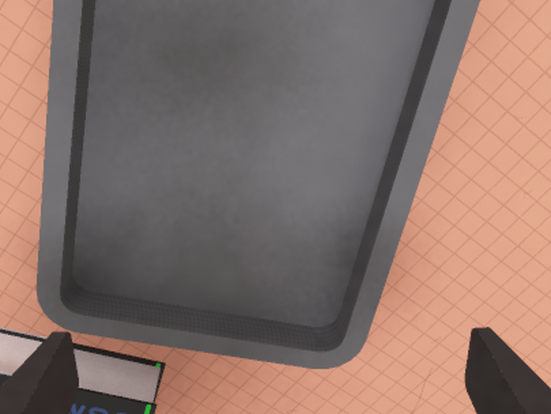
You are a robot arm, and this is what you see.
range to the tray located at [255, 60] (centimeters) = 17
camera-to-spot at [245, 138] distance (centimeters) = 18
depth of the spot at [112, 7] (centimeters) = 16
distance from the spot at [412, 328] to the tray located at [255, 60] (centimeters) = 12
